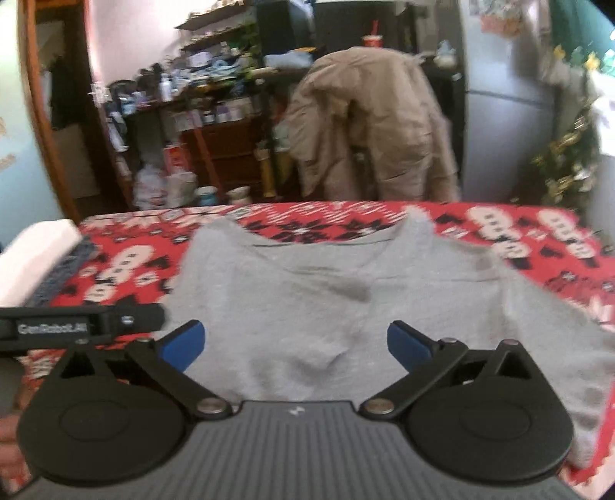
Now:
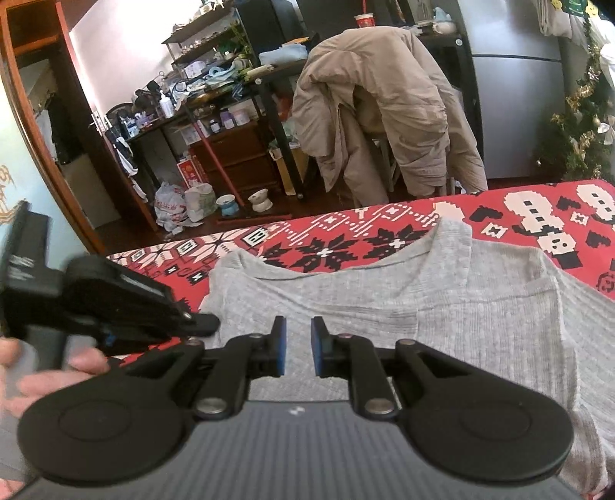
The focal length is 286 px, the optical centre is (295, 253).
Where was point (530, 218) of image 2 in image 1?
[489, 228]
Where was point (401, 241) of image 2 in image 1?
[370, 229]
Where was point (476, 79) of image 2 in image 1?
[467, 112]
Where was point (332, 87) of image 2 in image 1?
[329, 98]
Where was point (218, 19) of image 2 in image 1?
[234, 14]
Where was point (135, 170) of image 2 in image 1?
[125, 147]
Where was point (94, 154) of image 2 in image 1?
[86, 125]
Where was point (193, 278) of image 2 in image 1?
[177, 239]
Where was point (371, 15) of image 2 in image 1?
[380, 38]
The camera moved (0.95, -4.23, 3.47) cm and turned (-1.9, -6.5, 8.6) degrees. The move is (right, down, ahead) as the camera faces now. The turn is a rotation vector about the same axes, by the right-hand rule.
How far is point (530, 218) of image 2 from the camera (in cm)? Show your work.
In image 1: (489, 228)
Lens distortion: too large to triangulate
Estimated depth ≈ 23.7 cm
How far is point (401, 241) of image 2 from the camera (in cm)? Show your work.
In image 1: (370, 229)
Lens distortion: small
With the camera's turn undone = (370, 229) rotated by (1.9, 6.5, -8.6) degrees = (401, 204)
Parallax in y = 204 − 241 = -37 px
Pixels from centre = 204 − 253 = -49 px
Depth = (focal length × move down − pixels from centre × move ahead) / parallax = (286 × (-4.23) − (-49) × 3.47) / (-37) = (-1209.78 − (-170.03)) / (-37) = -1039.75 / (-37) = 28.1 cm
